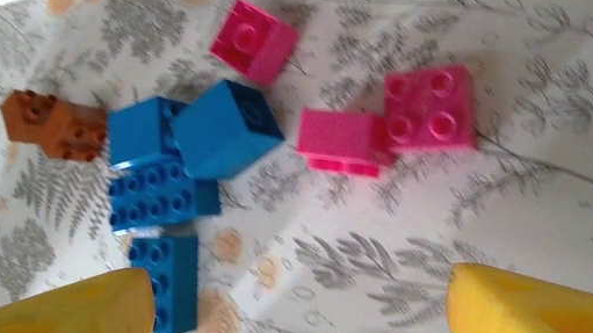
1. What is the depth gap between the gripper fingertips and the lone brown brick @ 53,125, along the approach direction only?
17.9 centimeters
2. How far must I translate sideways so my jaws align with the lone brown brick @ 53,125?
14.7 centimeters left
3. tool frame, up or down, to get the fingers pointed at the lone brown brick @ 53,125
down
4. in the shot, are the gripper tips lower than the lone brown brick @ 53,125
yes
